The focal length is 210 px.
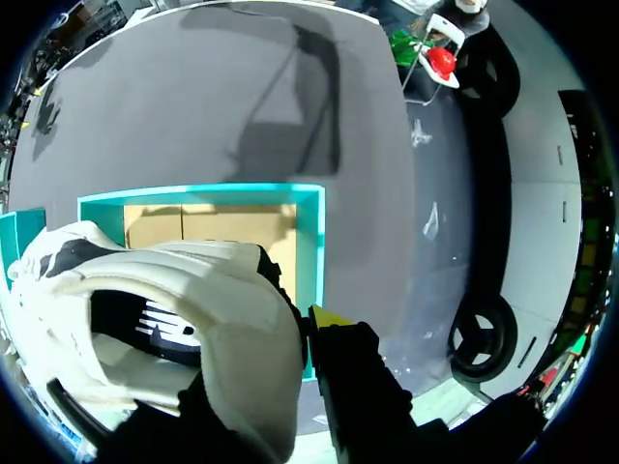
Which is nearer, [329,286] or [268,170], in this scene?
[268,170]

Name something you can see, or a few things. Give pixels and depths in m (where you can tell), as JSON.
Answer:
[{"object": "shoe", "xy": [165, 320]}, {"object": "box", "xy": [311, 243], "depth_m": 0.274}]

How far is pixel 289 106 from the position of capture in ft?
1.159

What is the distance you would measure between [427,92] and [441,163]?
72.2 cm

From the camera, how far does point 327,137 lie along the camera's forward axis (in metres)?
0.376

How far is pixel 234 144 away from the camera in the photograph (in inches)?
13.37

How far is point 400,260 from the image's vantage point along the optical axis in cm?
44.4

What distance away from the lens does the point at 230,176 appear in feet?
1.131

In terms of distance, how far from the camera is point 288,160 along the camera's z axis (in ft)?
1.196

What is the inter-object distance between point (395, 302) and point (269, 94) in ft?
1.813

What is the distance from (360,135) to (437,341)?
2352 millimetres

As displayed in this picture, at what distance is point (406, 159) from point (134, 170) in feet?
1.975

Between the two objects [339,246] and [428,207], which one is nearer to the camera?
[339,246]

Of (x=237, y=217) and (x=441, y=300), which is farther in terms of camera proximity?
(x=441, y=300)

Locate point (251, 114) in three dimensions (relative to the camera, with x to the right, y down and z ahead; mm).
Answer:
(-98, -225, 340)

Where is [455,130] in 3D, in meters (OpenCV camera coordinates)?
(1.509, -1.000, 1.429)

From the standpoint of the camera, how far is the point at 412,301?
1481 mm

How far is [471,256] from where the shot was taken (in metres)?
1.620
